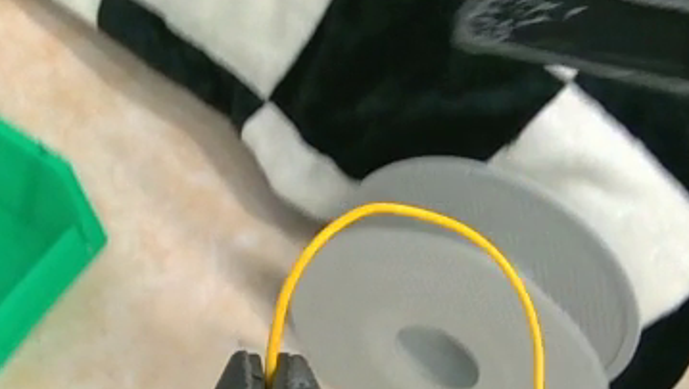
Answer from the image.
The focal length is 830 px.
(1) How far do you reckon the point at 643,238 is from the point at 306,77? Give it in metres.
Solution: About 0.24 metres.
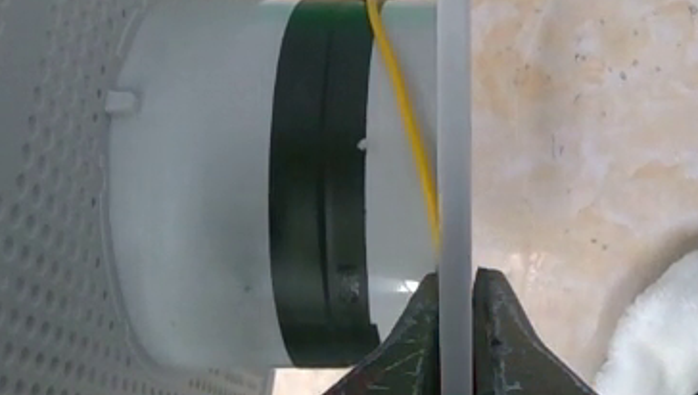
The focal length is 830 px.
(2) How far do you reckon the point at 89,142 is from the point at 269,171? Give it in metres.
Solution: About 0.03 metres.
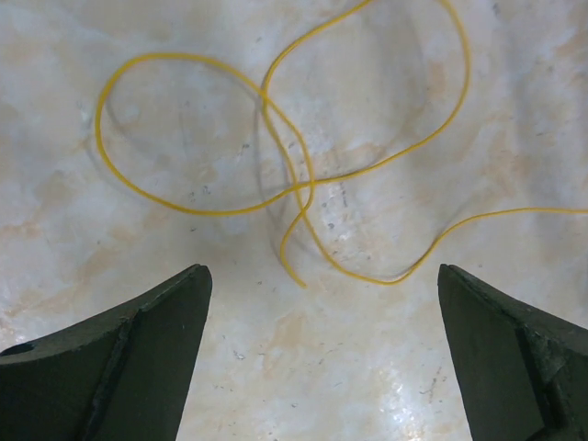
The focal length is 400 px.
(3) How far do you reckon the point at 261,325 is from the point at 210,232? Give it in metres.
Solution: About 0.06 metres.
